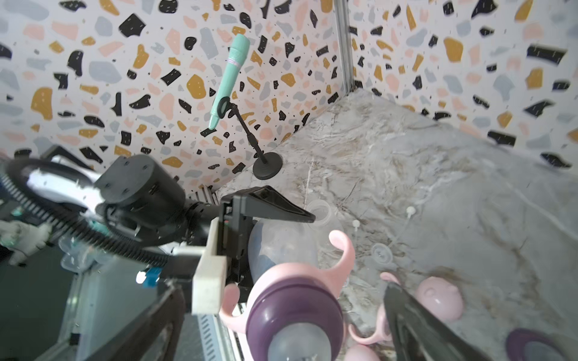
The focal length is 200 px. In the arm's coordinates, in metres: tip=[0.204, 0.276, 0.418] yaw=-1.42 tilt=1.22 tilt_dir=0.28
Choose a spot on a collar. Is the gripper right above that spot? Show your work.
Collar: pixel (293, 312)
Spot straight below the gripper: (303, 310)
Offset right in the image ≈ -0.006 m
Offset up in the image ≈ -0.001 m
Image right, in the arm's axes = (cos(yaw), sin(yaw)) = (cos(-1.42), sin(-1.42)) = (0.150, -0.989)
Image up, in the arm's axes = (-sin(yaw), cos(yaw)) = (0.989, 0.150)
Move = offset right × image right + offset up × image up = -0.006 × (0.150, -0.989) + (-0.001) × (0.989, 0.150) = (-0.002, 0.006) m
Target = tip + move = (0.204, 0.276) + (-0.002, 0.006) = (0.202, 0.282) m
Distance to move = √((-0.002)² + 0.006²) = 0.006 m
Lined up (within 0.02 m)? 0.006 < 0.02, so yes
